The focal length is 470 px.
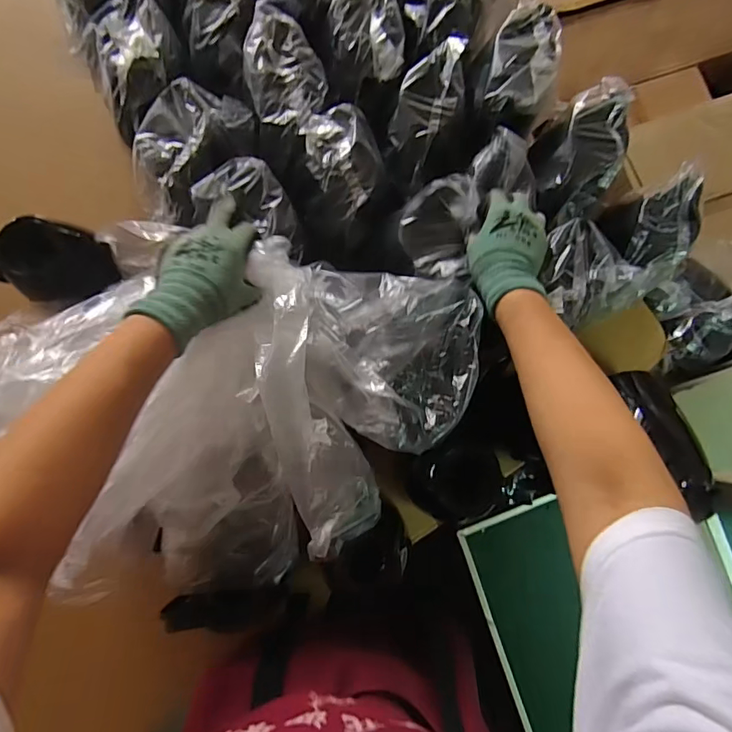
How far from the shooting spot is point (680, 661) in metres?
0.227

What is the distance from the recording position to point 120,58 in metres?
0.565

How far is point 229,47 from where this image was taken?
59.5 centimetres

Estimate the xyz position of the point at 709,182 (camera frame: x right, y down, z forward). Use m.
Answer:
(0.775, -0.414, 1.070)

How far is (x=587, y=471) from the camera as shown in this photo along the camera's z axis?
1.074 feet

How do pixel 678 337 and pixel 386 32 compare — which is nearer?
pixel 386 32

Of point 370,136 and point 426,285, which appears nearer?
point 426,285

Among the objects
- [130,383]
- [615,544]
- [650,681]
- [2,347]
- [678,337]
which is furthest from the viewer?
[678,337]

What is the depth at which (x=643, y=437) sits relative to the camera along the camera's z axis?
33.3cm

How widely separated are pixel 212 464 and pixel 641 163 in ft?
3.670

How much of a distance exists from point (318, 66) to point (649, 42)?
120.5 centimetres

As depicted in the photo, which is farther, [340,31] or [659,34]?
[659,34]

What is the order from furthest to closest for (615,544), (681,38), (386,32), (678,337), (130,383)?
(681,38), (678,337), (386,32), (130,383), (615,544)

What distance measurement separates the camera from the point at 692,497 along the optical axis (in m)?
0.559

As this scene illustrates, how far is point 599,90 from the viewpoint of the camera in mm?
607

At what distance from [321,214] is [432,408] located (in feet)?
0.903

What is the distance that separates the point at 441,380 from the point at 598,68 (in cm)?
132.8

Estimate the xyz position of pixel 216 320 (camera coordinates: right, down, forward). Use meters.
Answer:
(-0.138, -0.042, 0.438)

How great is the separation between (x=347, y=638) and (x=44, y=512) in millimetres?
455

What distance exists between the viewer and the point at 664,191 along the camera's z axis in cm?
59.0

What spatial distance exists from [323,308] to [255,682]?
1.288ft

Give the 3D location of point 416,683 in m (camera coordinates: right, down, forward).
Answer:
(0.055, 0.350, 0.523)

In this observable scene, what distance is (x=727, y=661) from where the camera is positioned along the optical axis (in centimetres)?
22.4
